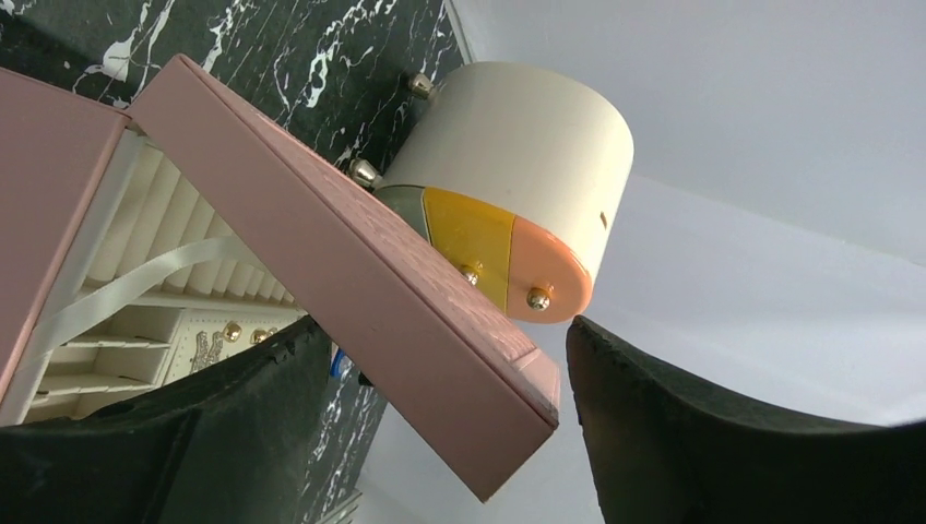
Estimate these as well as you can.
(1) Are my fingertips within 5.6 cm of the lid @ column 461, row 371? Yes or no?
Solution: yes
